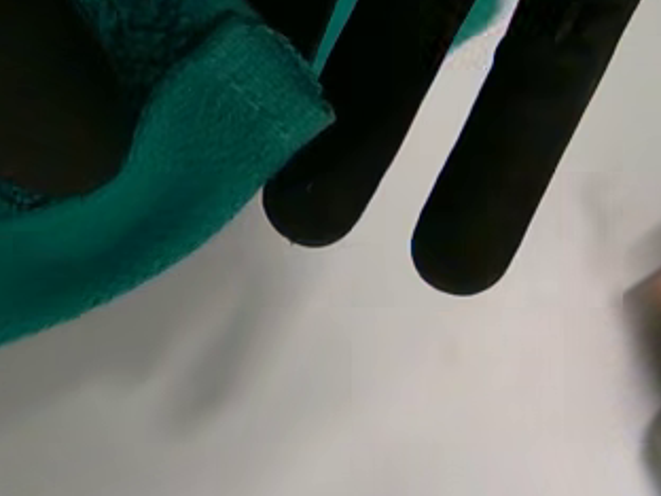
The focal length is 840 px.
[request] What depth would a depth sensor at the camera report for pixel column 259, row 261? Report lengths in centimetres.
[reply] ~22.4 centimetres.
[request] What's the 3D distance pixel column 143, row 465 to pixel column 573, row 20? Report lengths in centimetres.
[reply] ~12.6 centimetres.
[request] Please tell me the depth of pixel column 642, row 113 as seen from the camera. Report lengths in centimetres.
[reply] ~39.2 centimetres.
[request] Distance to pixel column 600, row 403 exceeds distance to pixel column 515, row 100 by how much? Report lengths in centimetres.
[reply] ~17.5 centimetres.
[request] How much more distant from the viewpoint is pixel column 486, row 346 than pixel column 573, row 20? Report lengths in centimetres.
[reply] ~14.6 centimetres.
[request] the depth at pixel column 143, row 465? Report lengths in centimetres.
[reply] ~18.4 centimetres.
